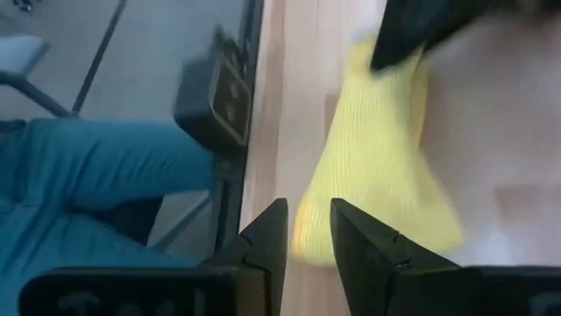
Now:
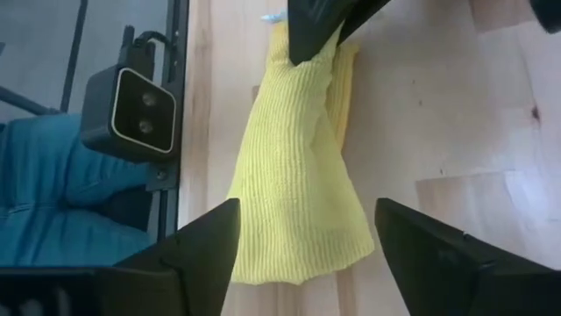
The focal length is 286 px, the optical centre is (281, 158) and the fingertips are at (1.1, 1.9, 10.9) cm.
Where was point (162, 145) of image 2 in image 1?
[241, 133]
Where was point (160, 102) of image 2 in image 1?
[241, 96]
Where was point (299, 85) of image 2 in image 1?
[387, 92]
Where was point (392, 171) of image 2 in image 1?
[469, 178]
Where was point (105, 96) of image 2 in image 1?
[205, 81]
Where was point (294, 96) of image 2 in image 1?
[384, 100]
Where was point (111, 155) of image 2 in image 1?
[190, 138]
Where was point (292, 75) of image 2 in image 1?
[378, 83]
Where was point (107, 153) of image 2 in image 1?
[190, 134]
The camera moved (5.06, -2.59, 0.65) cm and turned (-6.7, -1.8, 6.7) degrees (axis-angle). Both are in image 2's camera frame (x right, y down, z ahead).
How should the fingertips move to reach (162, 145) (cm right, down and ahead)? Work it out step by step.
In image 1: (241, 133)
Lens distortion: small
Corrected for the turn = (241, 133) rotated by (6.7, 1.8, -6.7) degrees = (245, 103)
Disparity in x = 245 - 162 = 83 px
Pixels from centre = 245 - 281 = -36 px
Depth = (focal length × move right - pixels from centre × move ahead) / disparity = (286 × 5.06 - (-36) × 0.65) / 83 = (1447.16 - (-23.4)) / 83 = 1470.56 / 83 = 17.7 cm
Right of the camera = (x - centre x) × depth / focal length = (162 - 281) × 17.7 / 286 = -7.4 cm
Down from the camera = (y - centre y) × depth / focal length = (145 - 158) × 17.7 / 286 = -0.8 cm
From the fingertips = (right, down, depth) - fingertips = (-7.4, -0.8, 17.7) - (1.1, 1.9, 10.9) = (-8.5, -2.7, 6.8) cm
Would the fingertips close on that exact spot? no
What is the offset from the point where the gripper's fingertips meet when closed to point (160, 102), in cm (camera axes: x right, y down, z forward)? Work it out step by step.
In image 1: (241, 96)
Lens distortion: small
Corrected for the turn = (241, 96) rotated by (6.7, 1.8, -6.7) degrees = (240, 65)
Disparity in x = 240 - 160 = 80 px
Pixels from centre = 240 - 281 = -41 px
Depth = (focal length × move right - pixels from centre × move ahead) / disparity = (286 × 5.06 - (-41) × 0.65) / 80 = (1447.16 - (-26.65)) / 80 = 1473.81 / 80 = 18.4 cm
Right of the camera = (x - centre x) × depth / focal length = (160 - 281) × 18.4 / 286 = -7.8 cm
Down from the camera = (y - centre y) × depth / focal length = (102 - 158) × 18.4 / 286 = -3.6 cm
From the fingertips = (right, down, depth) - fingertips = (-7.8, -3.6, 18.4) - (1.1, 1.9, 10.9) = (-8.9, -5.5, 7.5) cm
Would the fingertips close on that exact spot? no
